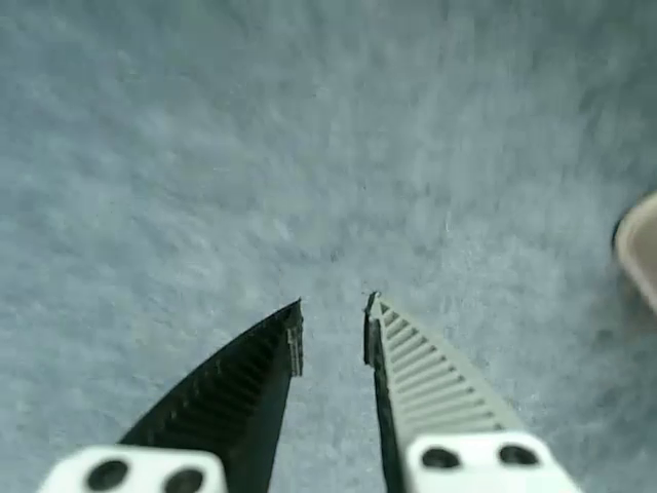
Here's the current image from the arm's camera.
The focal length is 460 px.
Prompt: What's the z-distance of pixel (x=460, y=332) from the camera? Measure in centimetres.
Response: 20.8 centimetres

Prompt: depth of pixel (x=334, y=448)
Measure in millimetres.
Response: 228 millimetres

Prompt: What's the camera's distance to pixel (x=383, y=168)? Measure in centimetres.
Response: 18.4 centimetres

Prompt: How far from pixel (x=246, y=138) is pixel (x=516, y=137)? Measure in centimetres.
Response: 10.5 centimetres

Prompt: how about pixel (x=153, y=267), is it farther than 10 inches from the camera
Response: No

